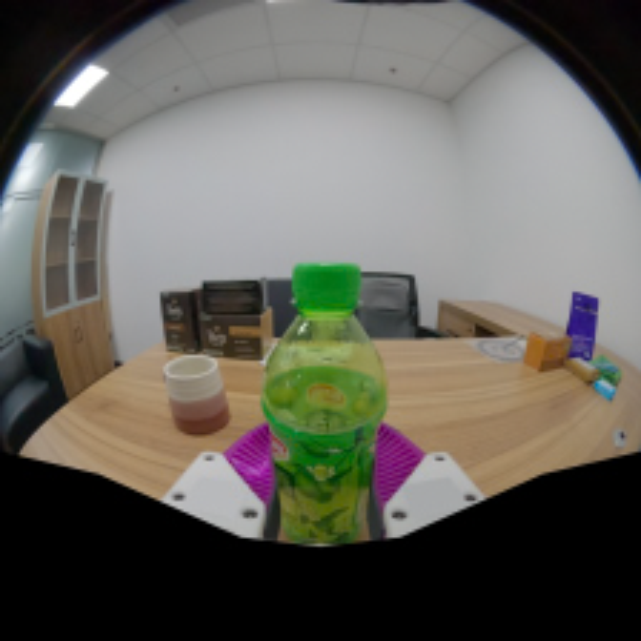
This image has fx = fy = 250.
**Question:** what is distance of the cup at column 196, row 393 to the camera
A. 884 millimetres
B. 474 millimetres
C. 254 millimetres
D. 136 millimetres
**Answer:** C.

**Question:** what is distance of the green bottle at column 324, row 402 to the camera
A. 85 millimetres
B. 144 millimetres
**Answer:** A.

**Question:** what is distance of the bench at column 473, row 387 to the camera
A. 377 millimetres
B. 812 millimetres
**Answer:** A.

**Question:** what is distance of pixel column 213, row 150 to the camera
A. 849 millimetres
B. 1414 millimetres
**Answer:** B.

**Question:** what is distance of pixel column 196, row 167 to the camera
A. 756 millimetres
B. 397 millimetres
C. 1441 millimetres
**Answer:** C.

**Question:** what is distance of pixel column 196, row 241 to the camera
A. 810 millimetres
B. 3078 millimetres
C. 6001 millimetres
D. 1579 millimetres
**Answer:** D.

